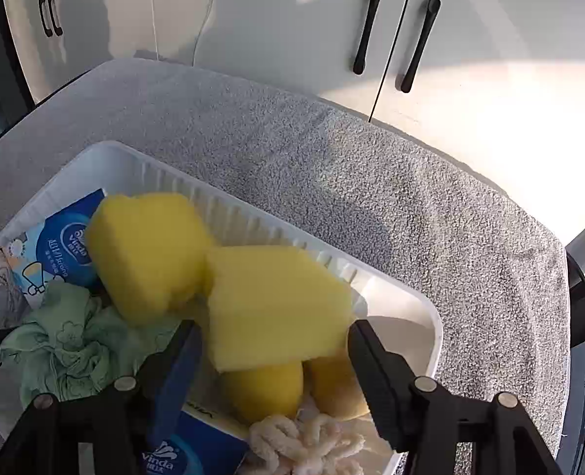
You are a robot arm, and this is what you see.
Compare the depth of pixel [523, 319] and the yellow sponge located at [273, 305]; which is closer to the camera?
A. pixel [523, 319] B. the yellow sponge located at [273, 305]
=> B
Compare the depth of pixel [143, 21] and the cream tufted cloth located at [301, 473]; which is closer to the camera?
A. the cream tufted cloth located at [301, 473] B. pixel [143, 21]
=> A
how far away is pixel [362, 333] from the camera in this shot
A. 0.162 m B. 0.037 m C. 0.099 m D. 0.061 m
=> C
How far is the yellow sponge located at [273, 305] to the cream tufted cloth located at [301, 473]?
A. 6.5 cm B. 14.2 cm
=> A
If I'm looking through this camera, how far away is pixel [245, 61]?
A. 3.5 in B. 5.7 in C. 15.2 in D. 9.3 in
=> C
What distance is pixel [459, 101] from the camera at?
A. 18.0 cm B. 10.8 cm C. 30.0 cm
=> C
